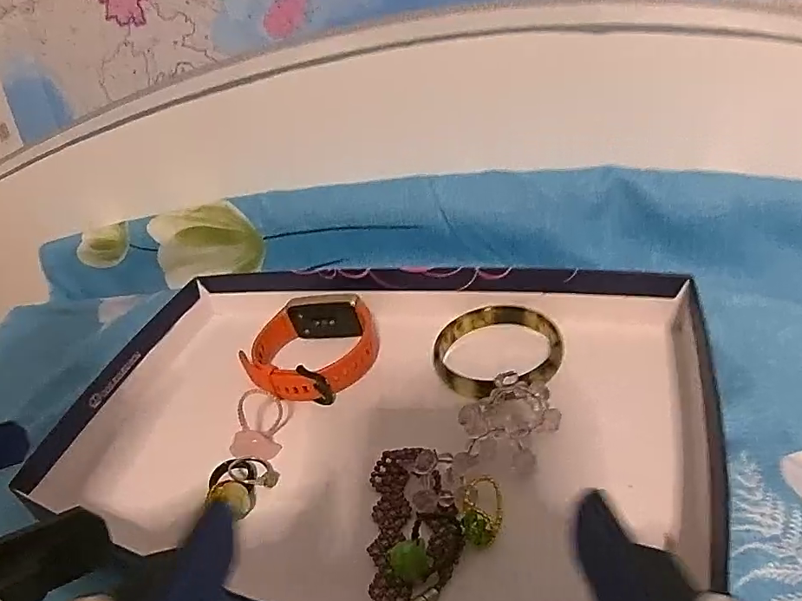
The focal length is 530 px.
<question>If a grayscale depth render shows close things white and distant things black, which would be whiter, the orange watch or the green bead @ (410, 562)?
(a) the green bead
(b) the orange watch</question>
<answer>a</answer>
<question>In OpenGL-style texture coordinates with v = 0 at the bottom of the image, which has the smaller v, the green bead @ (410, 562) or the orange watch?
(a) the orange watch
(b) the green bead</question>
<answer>b</answer>
